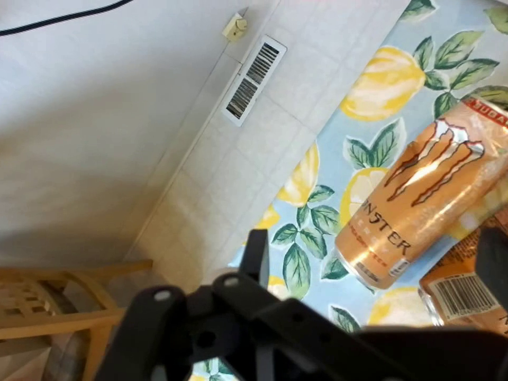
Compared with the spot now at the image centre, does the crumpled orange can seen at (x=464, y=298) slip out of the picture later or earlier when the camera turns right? later
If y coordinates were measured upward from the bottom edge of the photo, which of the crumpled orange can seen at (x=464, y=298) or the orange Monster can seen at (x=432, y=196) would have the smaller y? the crumpled orange can
